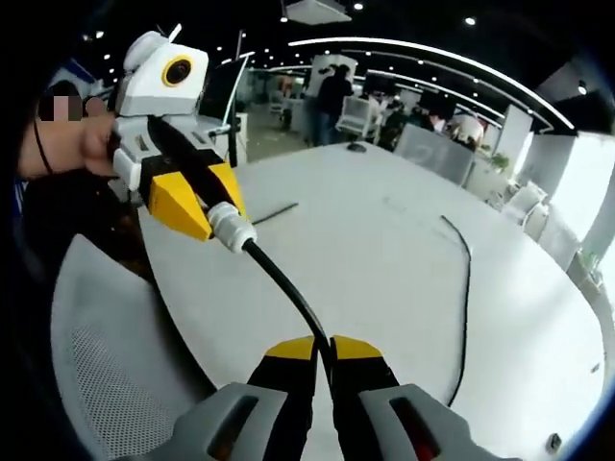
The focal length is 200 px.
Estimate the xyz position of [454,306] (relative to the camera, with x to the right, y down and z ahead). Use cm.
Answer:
(25.8, 12.8, 30.6)

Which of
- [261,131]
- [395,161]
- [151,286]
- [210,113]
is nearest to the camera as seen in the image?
[151,286]

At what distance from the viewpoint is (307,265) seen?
35.1 centimetres

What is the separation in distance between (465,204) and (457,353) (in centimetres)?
69.4

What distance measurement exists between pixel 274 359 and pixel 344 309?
9.13 inches

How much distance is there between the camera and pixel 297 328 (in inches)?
10.21

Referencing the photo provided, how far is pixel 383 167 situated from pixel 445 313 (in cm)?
67.6

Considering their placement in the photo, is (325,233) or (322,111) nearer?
(325,233)

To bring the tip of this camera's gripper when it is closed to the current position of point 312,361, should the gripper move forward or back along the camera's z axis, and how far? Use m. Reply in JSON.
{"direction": "back", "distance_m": 0.049}

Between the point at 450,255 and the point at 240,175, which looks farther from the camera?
the point at 240,175

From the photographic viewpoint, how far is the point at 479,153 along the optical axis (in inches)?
80.44

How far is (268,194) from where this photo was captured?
513mm

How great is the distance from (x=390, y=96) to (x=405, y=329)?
3700mm

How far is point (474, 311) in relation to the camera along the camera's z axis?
29.7cm

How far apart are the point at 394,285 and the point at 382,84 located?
12.017 feet

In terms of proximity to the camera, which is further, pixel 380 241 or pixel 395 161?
pixel 395 161

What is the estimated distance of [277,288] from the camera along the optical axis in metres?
0.306

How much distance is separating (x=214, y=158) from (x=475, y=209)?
926 mm

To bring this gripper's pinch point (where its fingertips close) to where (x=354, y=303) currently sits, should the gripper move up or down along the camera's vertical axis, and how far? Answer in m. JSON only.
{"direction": "down", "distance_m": 0.038}

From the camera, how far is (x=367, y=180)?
667 mm

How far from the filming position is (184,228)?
96 millimetres

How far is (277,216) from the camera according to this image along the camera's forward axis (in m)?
0.445

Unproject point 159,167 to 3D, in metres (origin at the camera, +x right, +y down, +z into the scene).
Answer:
(-0.094, -0.042, 0.088)

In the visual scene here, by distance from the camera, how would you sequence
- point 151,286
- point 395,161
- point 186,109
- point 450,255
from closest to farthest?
point 186,109, point 151,286, point 450,255, point 395,161

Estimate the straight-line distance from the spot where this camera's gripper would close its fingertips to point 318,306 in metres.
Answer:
0.170

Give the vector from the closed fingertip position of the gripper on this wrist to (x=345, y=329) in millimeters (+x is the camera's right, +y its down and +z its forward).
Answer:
(36, 67, 141)

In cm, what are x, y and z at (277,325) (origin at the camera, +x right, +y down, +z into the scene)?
(-5.5, 11.9, 26.0)
